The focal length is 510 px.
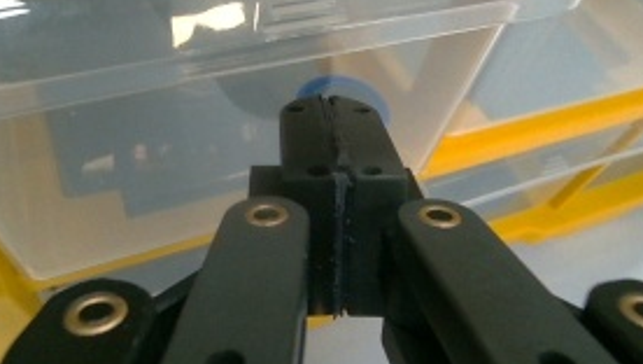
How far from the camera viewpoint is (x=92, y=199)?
0.118 meters

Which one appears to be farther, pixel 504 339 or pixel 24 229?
pixel 24 229

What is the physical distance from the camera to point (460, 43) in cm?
13.2

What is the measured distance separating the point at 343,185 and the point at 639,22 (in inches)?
4.74

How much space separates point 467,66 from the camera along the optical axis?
0.460 feet

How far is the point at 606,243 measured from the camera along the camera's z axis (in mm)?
305

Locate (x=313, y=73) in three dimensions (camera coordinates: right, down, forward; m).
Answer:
(-0.002, -0.023, 0.108)

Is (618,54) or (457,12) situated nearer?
(457,12)

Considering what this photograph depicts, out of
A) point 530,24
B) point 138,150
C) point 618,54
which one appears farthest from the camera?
point 618,54

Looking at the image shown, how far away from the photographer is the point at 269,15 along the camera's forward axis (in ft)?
0.313

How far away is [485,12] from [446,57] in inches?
0.64

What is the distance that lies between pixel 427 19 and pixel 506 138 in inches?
2.90

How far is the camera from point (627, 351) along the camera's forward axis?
0.201 ft

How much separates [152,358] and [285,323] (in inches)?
0.70

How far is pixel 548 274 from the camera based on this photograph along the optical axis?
28.7 centimetres

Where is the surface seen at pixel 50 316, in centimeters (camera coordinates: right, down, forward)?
(-3.4, 1.7, 6.1)

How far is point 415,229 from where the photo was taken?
81mm

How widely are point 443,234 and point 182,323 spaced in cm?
4.2

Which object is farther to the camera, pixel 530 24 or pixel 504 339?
pixel 530 24

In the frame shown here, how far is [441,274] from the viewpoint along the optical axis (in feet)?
0.233

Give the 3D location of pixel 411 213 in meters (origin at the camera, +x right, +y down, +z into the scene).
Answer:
(0.015, 0.005, 0.085)

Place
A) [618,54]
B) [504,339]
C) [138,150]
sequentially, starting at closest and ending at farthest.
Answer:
1. [504,339]
2. [138,150]
3. [618,54]
